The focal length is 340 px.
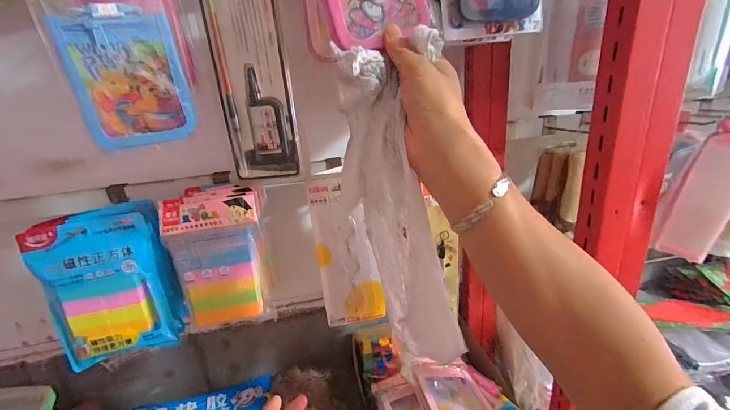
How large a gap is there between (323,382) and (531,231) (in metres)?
0.533

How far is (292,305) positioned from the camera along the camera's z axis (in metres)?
0.663

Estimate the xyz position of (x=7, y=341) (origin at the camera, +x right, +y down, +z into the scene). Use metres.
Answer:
(-0.610, 0.234, 0.587)

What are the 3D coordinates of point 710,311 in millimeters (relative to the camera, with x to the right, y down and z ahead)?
(687, 213, 676)

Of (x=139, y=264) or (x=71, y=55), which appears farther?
(x=139, y=264)

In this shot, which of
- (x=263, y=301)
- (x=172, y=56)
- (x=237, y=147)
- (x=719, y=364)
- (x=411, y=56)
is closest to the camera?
(x=411, y=56)

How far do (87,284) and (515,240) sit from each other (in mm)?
463

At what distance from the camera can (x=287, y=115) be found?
39.4 cm

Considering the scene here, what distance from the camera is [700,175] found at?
0.529 m

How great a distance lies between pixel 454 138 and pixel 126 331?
447 mm

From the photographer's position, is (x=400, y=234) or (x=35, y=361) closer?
(x=400, y=234)

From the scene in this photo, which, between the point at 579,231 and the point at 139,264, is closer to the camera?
the point at 579,231

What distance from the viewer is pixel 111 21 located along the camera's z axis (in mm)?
286

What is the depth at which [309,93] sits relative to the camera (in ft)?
1.375

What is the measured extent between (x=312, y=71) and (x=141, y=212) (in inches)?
10.60

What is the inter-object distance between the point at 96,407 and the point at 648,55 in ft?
3.024

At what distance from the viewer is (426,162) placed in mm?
264

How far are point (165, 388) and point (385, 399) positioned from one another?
0.464 m

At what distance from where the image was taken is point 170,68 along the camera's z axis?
12.41 inches

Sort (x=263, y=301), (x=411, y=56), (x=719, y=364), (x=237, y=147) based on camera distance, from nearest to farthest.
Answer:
(x=411, y=56) → (x=237, y=147) → (x=263, y=301) → (x=719, y=364)

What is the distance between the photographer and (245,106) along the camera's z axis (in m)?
0.389

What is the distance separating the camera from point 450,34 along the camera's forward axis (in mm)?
351

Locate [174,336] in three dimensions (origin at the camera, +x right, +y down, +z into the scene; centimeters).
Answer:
(-24.8, 17.1, 44.5)
